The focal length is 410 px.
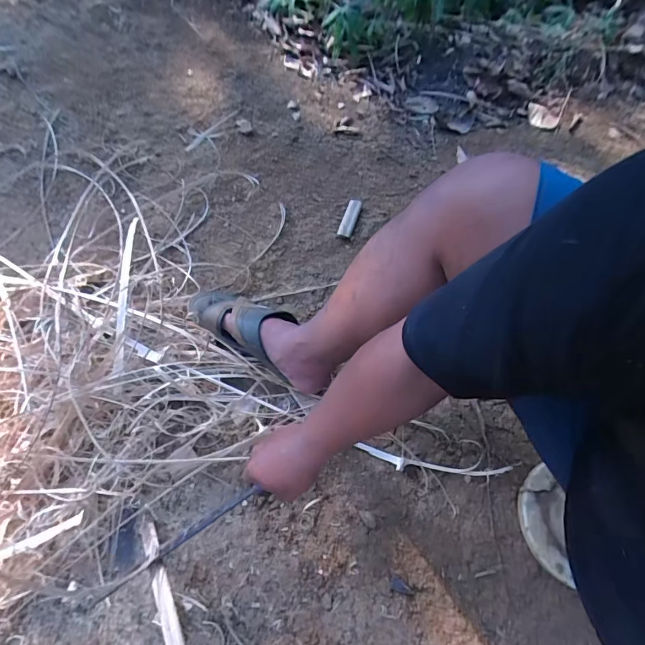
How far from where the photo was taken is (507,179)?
15.37 inches

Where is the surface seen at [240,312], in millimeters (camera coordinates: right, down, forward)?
(-148, -18, 746)

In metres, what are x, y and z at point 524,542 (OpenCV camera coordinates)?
(0.320, 0.349, 0.656)

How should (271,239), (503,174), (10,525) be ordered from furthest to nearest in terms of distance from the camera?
1. (271,239)
2. (10,525)
3. (503,174)

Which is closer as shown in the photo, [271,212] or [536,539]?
[536,539]

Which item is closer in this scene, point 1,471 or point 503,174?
point 503,174

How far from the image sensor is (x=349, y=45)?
1376 millimetres

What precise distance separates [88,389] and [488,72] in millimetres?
1418

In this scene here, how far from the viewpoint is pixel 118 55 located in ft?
3.908

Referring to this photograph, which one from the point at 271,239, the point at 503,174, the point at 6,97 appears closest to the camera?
the point at 503,174

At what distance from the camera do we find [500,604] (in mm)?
630

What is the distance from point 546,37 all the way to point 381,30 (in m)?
0.576

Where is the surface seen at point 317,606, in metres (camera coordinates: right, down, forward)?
(-0.007, 0.427, 0.621)

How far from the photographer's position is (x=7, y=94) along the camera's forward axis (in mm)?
1068

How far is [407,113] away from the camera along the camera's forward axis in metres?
1.208

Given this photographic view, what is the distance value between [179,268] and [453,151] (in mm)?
809

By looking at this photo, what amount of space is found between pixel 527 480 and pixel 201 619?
0.549m

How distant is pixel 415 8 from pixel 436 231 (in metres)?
1.292

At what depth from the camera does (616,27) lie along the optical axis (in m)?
1.418

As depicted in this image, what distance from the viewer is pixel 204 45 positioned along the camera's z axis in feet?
4.181

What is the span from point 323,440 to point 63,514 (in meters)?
0.400

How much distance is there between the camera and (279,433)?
0.562 metres

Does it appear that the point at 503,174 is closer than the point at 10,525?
Yes
